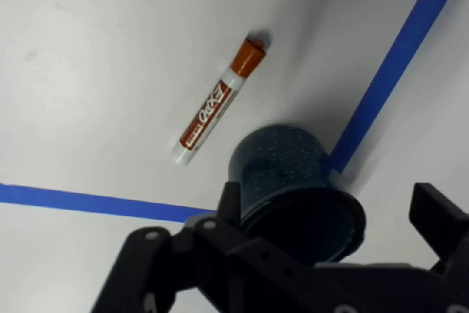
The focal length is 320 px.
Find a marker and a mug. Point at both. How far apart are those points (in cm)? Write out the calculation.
Marker: pixel (209, 106), depth ≈ 25.0 cm
Mug: pixel (284, 161), depth ≈ 24.1 cm
Offset in the image plane ≈ 7.2 cm
Depth offset = 25.0 − 24.1 = 0.9 cm
Straight-line distance = √(offset in the image plane² + depth offset²) = √(7.2² + 0.9²) = 7.3 cm
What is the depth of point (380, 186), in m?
0.36
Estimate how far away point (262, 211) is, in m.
0.21
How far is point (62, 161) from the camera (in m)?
0.27
